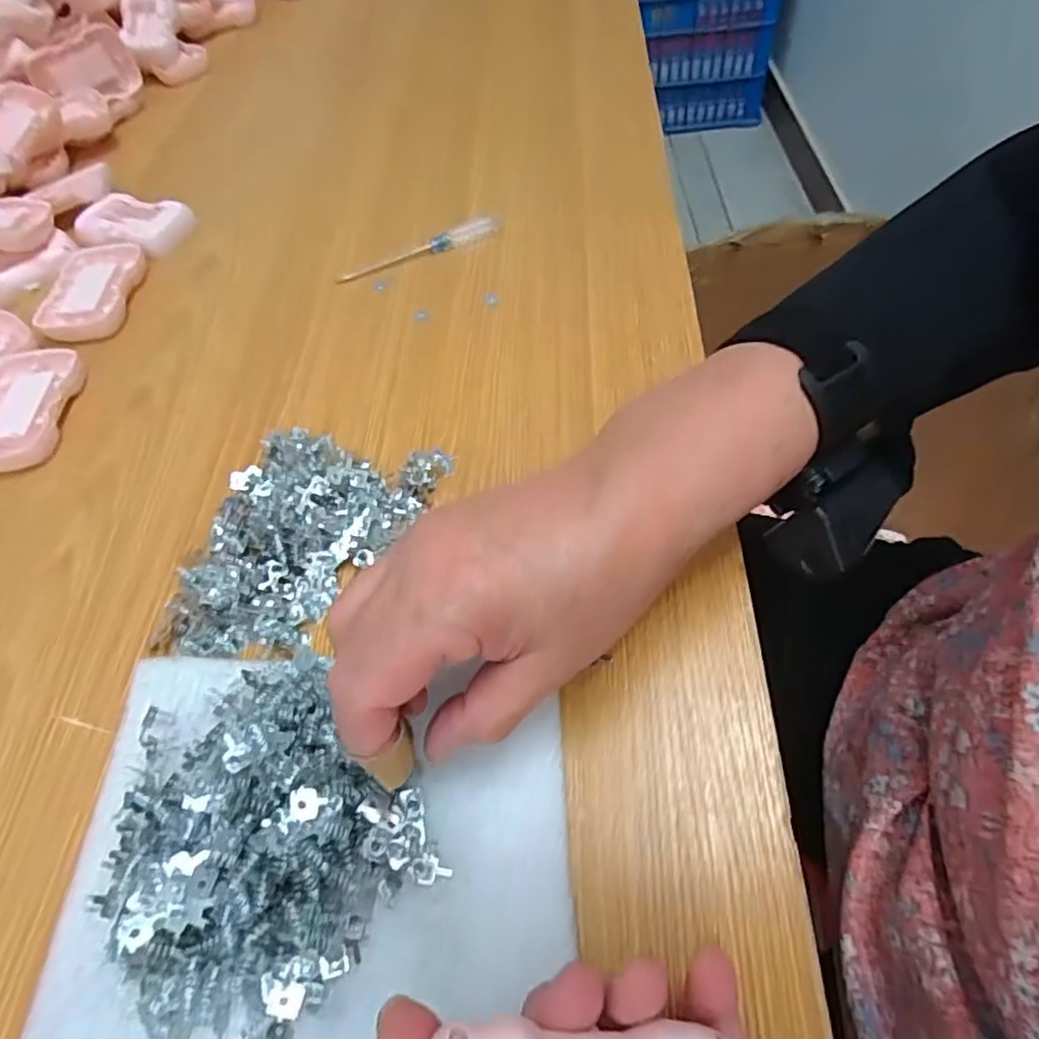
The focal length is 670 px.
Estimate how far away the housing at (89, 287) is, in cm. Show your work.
Edges: (125, 242), (64, 343)
Physical span ≈ 8.2 cm
Span in the image = sqrt((125 - 64)^2 + (343 - 242)^2) = 118 px
Depth = focal length * physical span / span in the image = 670 * 8.2 / 118 = 46.6 cm
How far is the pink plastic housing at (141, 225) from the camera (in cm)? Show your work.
Edges: (77, 216), (190, 233)
Physical span ≈ 8.7 cm
Span in the image = sqrt((190 - 77)^2 + (233 - 216)^2) = 114 px
Depth = focal length * physical span / span in the image = 670 * 8.7 / 114 = 51.1 cm
